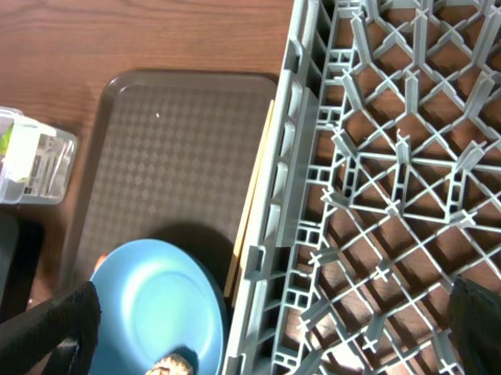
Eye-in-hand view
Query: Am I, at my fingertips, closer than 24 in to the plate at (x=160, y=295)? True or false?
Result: True.
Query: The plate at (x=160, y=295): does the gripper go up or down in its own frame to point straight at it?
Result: Down.
